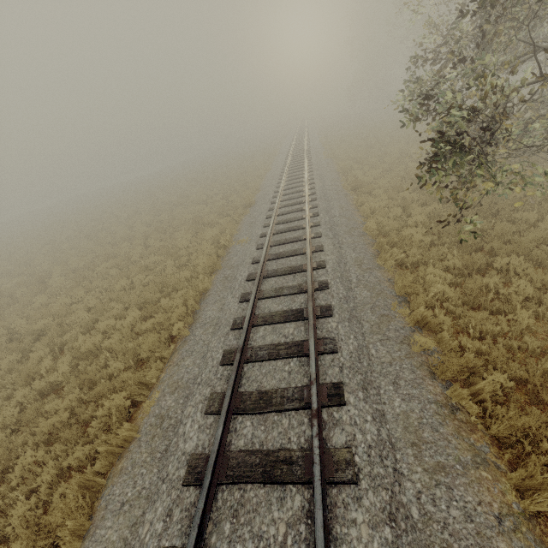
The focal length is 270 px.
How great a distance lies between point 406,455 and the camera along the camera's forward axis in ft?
12.4

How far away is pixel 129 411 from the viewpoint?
6.36 meters

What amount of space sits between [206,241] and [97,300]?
5.62m

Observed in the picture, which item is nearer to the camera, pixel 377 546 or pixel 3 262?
pixel 377 546

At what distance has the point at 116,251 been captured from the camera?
15.4 m

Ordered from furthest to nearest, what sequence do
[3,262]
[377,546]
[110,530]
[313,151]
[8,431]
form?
[313,151] → [3,262] → [8,431] → [110,530] → [377,546]

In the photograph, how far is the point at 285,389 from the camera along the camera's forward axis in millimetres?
4906

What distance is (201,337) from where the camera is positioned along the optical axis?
7.05 meters

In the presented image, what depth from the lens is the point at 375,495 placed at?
3393 mm

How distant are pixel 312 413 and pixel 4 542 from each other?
5.68 m

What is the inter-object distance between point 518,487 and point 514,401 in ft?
4.80

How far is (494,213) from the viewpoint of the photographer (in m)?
9.34

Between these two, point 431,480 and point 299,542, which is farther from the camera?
point 431,480

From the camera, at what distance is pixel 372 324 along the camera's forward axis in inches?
234

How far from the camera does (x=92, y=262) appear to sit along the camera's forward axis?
49.2 ft

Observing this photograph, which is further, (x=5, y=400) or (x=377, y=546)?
(x=5, y=400)

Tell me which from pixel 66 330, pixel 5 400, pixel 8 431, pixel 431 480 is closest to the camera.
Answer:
pixel 431 480

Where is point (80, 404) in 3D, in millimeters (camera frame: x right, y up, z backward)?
(-4674, -3161, -6633)

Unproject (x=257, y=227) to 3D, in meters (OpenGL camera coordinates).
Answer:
(-0.77, 2.15, -12.61)

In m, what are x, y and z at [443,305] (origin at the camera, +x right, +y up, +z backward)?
(3.94, -0.72, -6.34)

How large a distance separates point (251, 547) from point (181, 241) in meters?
12.4
